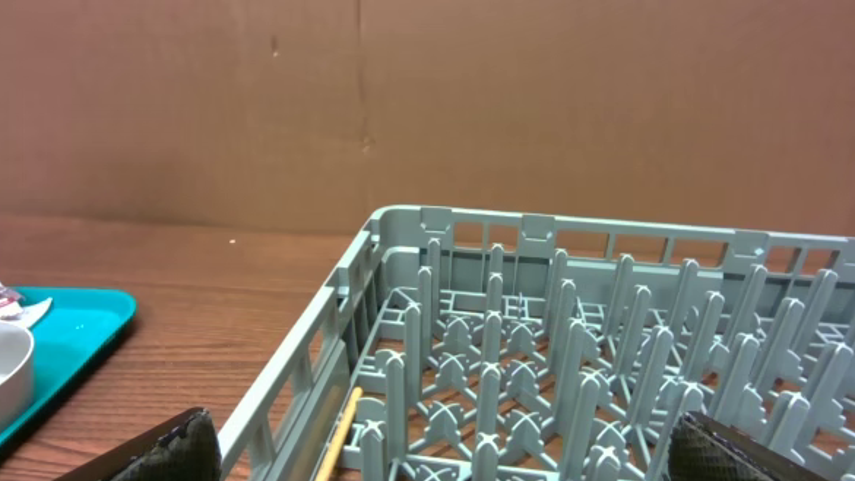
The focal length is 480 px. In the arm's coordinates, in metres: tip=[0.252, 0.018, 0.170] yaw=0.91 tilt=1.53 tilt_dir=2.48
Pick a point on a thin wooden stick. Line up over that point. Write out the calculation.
Thin wooden stick: pixel (331, 453)
Going straight down, the gripper lands: below the image
Error right in the image ≈ -0.061 m
Error up in the image ≈ 0.131 m
Image right, in the arm's axes = (cos(yaw), sin(yaw)) = (cos(0.91), sin(0.91)) = (0.614, 0.790)
Image up, in the arm's axes = (-sin(yaw), cos(yaw)) = (-0.790, 0.614)
Move = error right · image right + error up · image up = -0.061 · (0.614, 0.790) + 0.131 · (-0.790, 0.614) = (-0.141, 0.032) m
Target = tip + move = (0.252, 0.018) + (-0.141, 0.032) = (0.111, 0.050) m
Distance to move = √((-0.141)² + 0.032²) = 0.145 m
Lined up before the move (within 0.02 m)? 0.145 ≥ 0.02, so no
